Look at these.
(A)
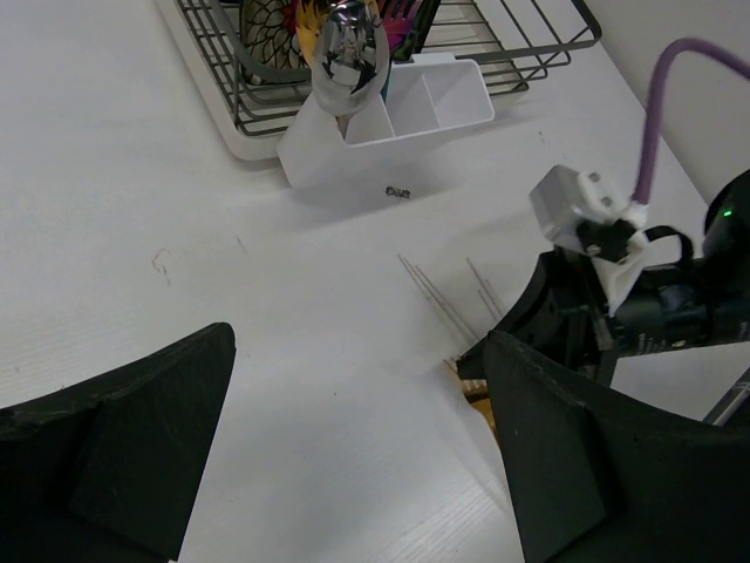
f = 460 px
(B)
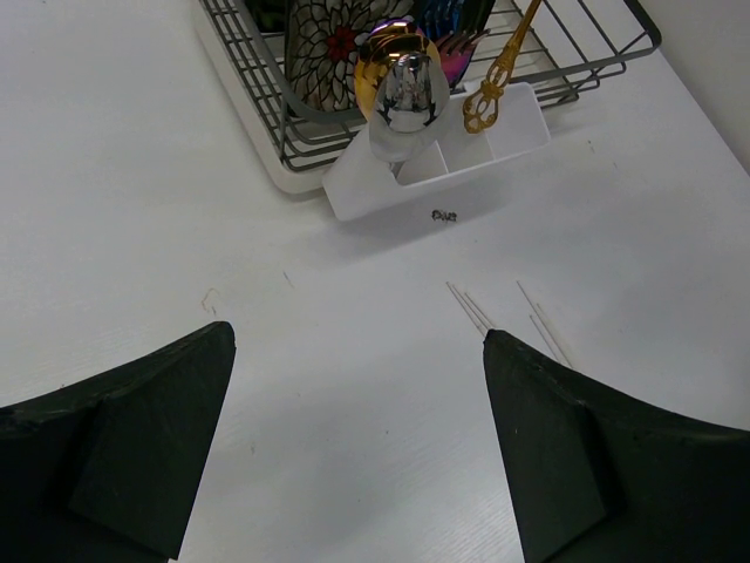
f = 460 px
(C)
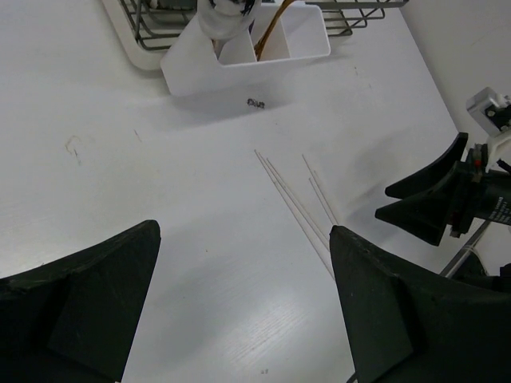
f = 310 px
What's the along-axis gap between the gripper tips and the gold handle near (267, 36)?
22.5 cm

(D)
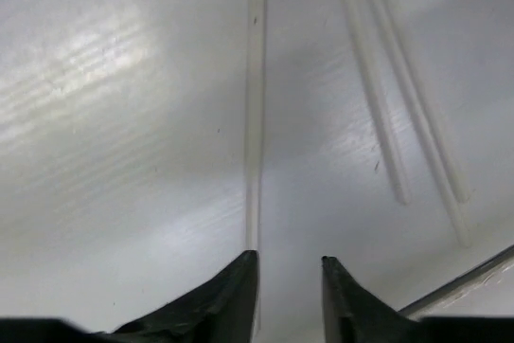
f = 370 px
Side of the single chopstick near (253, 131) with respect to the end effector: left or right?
Left

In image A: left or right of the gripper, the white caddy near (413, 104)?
Right

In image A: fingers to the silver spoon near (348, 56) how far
14.5 cm

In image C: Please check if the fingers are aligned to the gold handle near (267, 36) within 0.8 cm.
No

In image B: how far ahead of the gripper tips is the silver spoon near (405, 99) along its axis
11.2 cm

